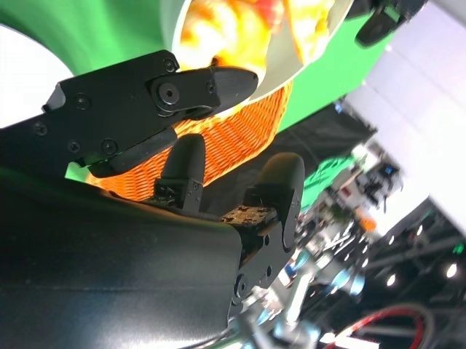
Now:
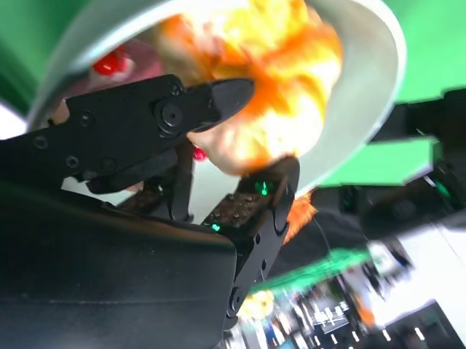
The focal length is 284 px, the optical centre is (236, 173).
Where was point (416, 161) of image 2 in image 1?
[373, 56]
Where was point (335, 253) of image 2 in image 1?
[324, 163]
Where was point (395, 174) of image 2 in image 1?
[358, 74]
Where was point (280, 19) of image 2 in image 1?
out of view
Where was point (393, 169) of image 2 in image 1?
[354, 69]
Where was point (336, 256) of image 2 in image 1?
[326, 166]
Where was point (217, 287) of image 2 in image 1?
on the gripper
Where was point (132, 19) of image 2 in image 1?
out of view
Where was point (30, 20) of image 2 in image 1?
out of view
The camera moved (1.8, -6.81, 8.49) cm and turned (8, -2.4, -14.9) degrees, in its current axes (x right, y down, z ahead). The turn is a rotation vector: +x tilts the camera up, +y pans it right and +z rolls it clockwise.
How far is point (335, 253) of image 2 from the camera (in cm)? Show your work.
Match in image 1: (324, 163)
Lens distortion: small
With the camera's turn undone = (324, 163) rotated by (-8, 2.4, 14.9) degrees = (333, 228)
Parallax in y = 228 − 253 = -25 px
Pixels from centre = 228 − 173 = 55 px
Depth = (focal length × move down − pixels from centre × move ahead) / parallax = (284 × (-6.81) − 55 × 8.49) / (-25) = (-1934.04 − 466.95) / (-25) = -2400.99 / (-25) = 96.0 cm
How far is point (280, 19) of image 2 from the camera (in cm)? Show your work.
Match in image 1: out of view, so can't triangulate
Depth by eye ≈ 12.4 cm
